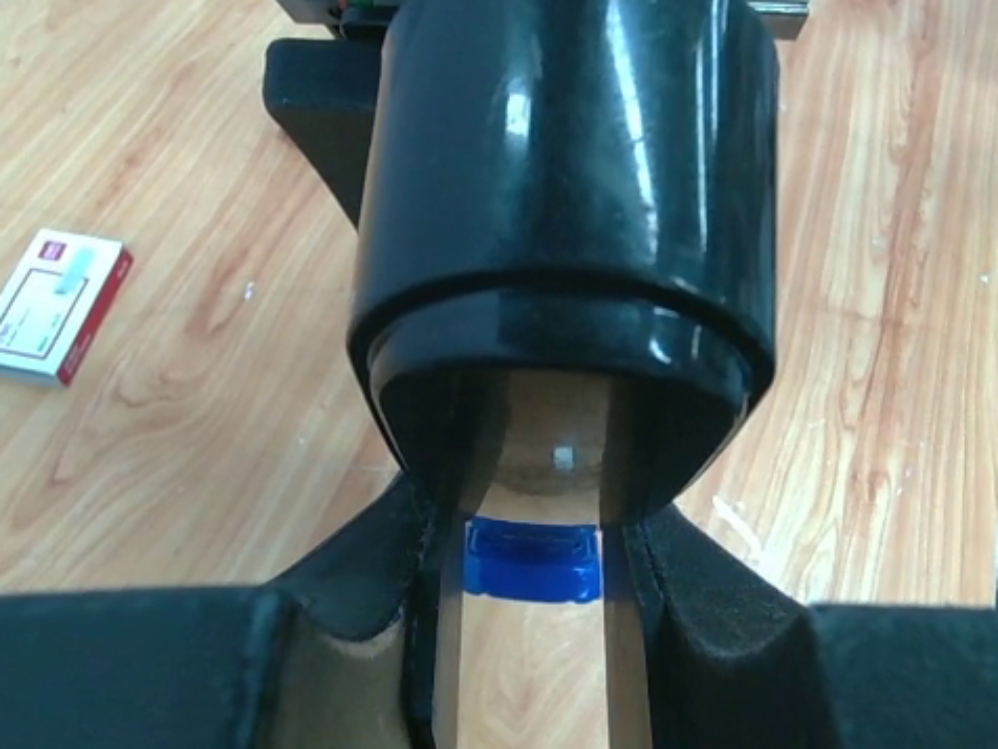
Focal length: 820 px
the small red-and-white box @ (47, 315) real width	1.7 inches
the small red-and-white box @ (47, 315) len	2.8 inches
